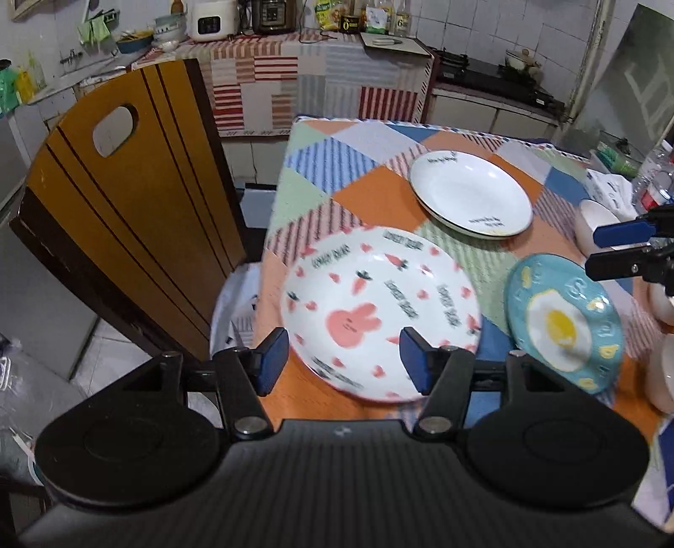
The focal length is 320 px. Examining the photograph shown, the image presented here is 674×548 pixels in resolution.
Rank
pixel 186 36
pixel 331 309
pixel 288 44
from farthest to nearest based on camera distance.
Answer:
pixel 186 36, pixel 288 44, pixel 331 309

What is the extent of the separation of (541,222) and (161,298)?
608 mm

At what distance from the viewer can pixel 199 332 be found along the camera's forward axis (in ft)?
1.692

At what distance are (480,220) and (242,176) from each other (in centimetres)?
134.4

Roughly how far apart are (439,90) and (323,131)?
919 millimetres

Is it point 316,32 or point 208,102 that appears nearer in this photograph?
point 208,102

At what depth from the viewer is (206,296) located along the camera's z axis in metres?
0.559

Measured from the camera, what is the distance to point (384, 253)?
0.361m

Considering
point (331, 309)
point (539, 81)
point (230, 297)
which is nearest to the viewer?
point (331, 309)

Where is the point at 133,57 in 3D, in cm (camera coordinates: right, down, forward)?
(-102.5, -98.4, 104.6)

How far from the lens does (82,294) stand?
0.253 metres

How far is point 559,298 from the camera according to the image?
34.0cm

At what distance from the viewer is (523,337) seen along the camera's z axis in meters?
0.300

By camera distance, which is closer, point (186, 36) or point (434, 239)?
point (434, 239)

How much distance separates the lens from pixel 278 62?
3.520 feet

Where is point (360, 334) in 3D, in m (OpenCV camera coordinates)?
(0.018, 0.074, 0.302)

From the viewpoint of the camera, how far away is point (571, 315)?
1.054 feet

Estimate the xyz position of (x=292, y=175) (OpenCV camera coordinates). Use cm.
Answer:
(-7.5, -12.5, 46.4)

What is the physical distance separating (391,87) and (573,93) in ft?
2.787

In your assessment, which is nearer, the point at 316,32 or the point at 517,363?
the point at 517,363

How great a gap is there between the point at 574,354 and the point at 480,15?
1727mm

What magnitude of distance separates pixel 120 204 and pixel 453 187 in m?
0.480

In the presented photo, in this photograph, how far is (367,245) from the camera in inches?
14.17
